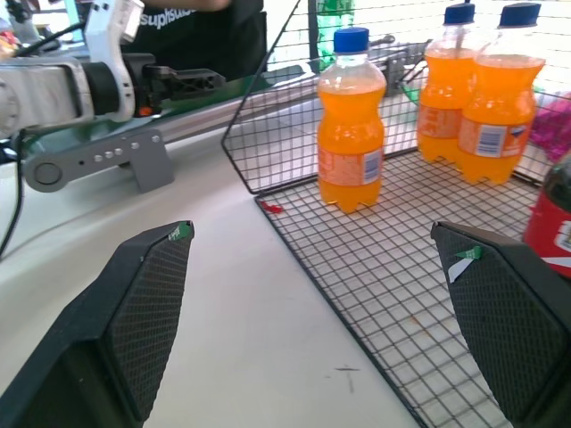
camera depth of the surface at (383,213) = 34.0 centimeters
